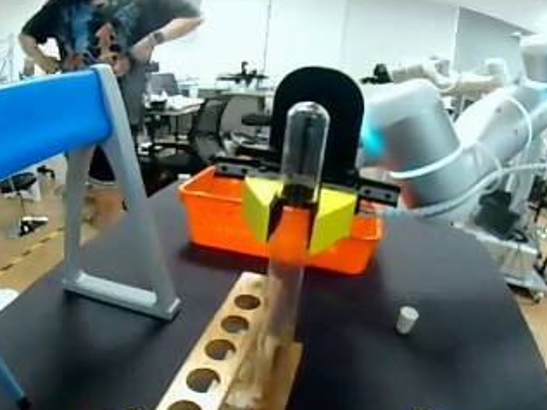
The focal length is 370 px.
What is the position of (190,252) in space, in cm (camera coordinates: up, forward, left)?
(-6.8, 53.0, 12.2)

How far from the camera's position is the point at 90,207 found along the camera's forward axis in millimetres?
2615

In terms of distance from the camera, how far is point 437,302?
463 mm

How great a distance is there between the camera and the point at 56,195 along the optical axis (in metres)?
2.885

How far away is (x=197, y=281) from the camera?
18.18 inches

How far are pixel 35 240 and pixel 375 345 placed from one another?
2.449m

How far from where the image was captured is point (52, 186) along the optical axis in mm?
3088

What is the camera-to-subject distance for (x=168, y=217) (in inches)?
25.02

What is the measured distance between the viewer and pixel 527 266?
1.887m

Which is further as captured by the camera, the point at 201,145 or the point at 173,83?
the point at 173,83

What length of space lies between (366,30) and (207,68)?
236.6 cm

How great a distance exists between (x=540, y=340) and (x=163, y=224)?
1.999m

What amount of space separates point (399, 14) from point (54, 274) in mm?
5233

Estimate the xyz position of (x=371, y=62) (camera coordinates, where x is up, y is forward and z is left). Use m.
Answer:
(2.021, 4.693, -1.321)

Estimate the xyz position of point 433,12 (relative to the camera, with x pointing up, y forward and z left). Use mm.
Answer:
(2803, 4261, -2153)

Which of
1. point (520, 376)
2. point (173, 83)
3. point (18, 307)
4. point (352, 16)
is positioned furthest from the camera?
point (352, 16)

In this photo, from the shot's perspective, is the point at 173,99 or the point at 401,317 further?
the point at 173,99

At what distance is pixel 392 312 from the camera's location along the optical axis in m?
0.434

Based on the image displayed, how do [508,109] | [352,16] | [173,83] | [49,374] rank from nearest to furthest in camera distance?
[49,374]
[508,109]
[173,83]
[352,16]

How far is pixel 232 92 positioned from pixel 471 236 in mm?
3922

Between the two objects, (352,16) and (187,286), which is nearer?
(187,286)

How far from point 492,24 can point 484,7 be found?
1.260 ft

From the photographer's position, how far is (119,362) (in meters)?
0.316
